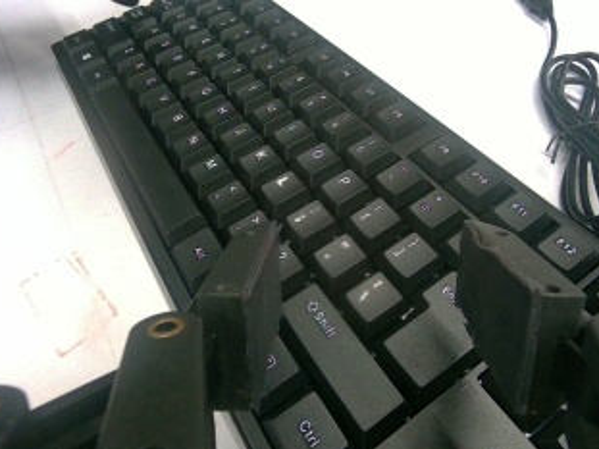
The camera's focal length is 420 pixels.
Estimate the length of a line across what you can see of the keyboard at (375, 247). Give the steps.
True span ≈ 13.1 cm
Opposite edges: (239, 431), (458, 137)
Apparent span = sqrt((458 - 239)^2 + (431 - 137)^2) = 367 px
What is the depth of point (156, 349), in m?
0.062
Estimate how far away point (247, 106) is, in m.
0.193
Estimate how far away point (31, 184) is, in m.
0.202
